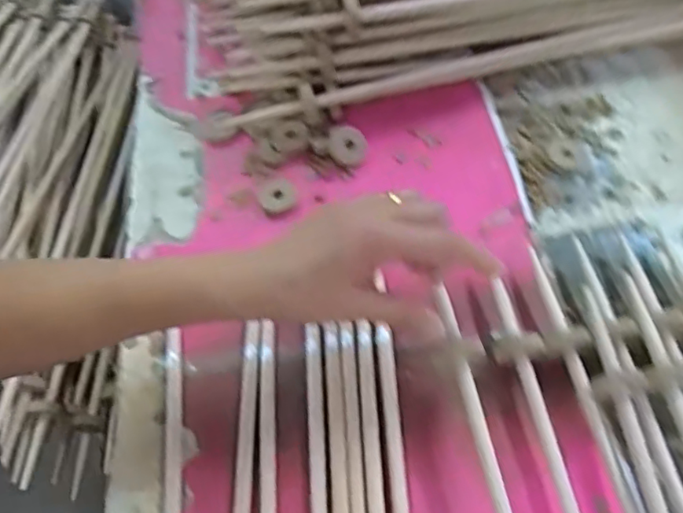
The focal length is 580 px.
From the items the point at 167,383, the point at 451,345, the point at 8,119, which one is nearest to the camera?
the point at 451,345

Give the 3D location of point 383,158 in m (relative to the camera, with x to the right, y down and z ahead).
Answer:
(0.039, -0.090, 0.537)

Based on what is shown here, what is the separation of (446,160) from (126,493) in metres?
0.37

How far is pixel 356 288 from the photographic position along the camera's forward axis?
347 mm

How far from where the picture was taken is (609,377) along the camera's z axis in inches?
14.87

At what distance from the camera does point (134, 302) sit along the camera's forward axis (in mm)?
340

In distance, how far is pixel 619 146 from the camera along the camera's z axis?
53.3 centimetres

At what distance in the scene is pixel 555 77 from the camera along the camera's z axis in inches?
23.04

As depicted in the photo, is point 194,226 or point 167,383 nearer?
point 167,383

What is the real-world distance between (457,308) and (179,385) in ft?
0.71

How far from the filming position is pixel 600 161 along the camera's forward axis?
52.7 cm

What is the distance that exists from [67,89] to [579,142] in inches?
26.61

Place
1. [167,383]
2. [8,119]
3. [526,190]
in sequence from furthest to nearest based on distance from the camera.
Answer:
[8,119]
[526,190]
[167,383]

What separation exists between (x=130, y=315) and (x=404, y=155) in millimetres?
294

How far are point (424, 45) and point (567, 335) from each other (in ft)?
1.02

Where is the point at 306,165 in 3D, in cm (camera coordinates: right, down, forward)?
(-3.3, -8.4, 53.7)

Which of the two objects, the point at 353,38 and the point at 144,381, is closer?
the point at 144,381

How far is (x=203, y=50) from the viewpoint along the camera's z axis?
0.63 metres

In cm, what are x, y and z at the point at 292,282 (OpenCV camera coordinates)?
(-2.9, 1.6, 34.4)

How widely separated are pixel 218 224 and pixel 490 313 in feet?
0.80

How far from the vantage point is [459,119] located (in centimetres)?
55.0

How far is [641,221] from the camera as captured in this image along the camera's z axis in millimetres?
489

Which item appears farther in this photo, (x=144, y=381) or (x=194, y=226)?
(x=194, y=226)
